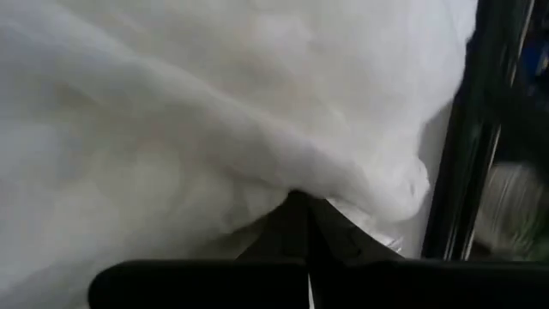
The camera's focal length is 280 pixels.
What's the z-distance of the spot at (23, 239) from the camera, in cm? 6.4 centimetres or so.
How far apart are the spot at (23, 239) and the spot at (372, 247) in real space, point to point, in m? Straight line: 0.081 metres.
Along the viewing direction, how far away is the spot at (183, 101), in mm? About 77 millimetres from the camera.
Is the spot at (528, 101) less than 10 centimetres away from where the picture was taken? no
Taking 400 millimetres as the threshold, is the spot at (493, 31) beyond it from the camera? no
